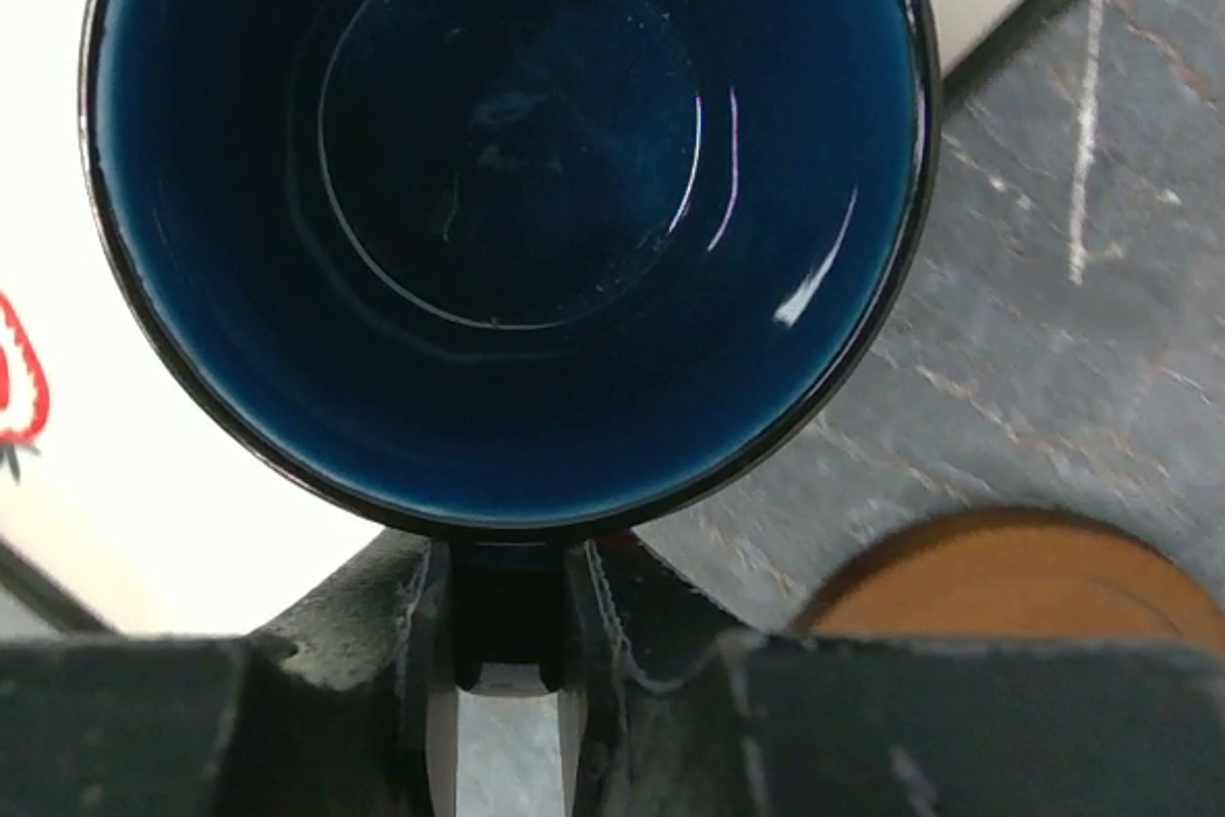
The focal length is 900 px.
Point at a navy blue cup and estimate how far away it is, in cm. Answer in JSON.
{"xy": [510, 129], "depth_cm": 15.0}
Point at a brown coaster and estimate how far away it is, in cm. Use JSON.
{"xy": [1018, 571], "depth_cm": 20.0}
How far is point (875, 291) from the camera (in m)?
0.101
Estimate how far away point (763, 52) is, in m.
0.123
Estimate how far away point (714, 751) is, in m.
0.034
